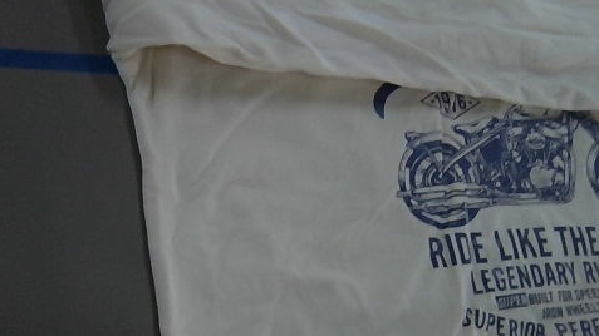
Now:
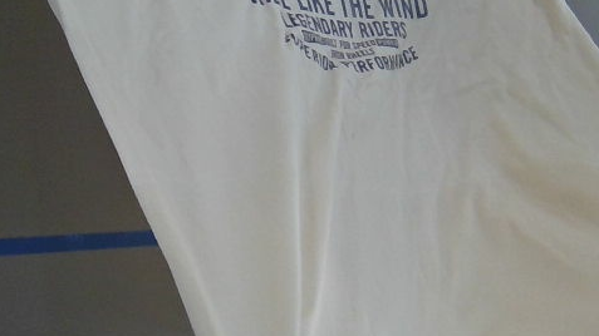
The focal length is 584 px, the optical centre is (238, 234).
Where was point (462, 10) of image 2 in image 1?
out of view
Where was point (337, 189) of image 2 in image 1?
out of view
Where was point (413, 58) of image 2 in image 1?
out of view
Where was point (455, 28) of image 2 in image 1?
out of view
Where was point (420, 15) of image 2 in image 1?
out of view
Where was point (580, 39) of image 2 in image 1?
out of view
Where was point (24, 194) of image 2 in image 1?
out of view
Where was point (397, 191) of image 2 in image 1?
out of view
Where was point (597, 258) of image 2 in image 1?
out of view
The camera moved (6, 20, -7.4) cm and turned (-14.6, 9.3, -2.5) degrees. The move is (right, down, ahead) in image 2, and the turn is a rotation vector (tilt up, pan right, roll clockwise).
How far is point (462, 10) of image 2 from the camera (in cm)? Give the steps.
In image 1: out of view, so can't triangulate
Estimated depth ≈ 39.9 cm
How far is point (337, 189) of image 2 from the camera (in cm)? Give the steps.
In image 1: out of view, so can't triangulate
Estimated depth ≈ 31.5 cm
